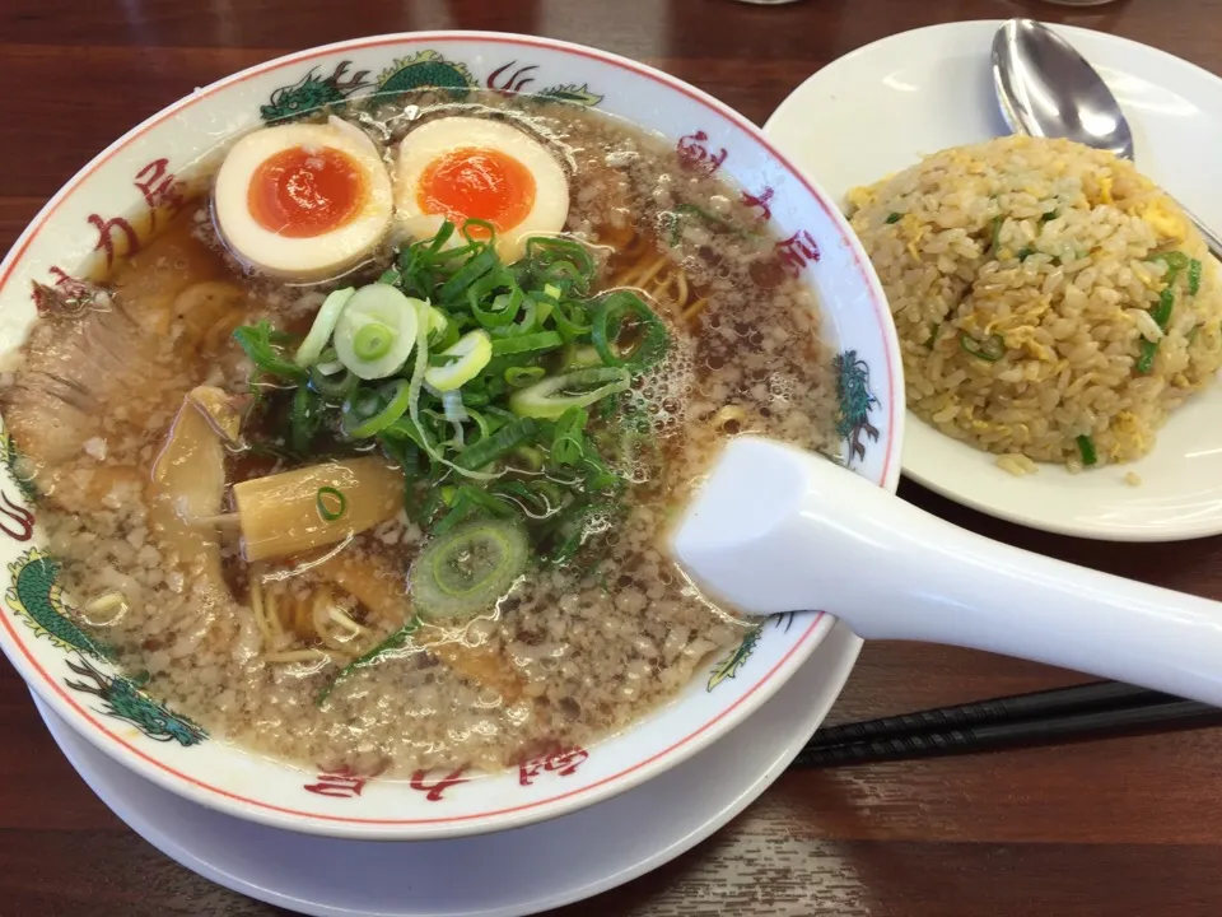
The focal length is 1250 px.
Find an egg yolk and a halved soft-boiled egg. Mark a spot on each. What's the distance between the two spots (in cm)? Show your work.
Egg yolk: at (477, 187), depth: about 31.2 cm
Halved soft-boiled egg: at (304, 199), depth: about 30.7 cm
Offset across the image: about 4.2 cm
Depth offset = 31.2 - 30.7 = 0.5 cm
Straight-line distance = sqrt(offset across the image^2 + depth offset^2) = sqrt(4.2^2 + 0.5^2) = 4.2 cm
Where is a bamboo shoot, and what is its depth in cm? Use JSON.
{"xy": [316, 506], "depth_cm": 26.7}
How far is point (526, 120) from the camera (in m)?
0.32
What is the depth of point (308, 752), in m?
0.24
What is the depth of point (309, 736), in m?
0.24
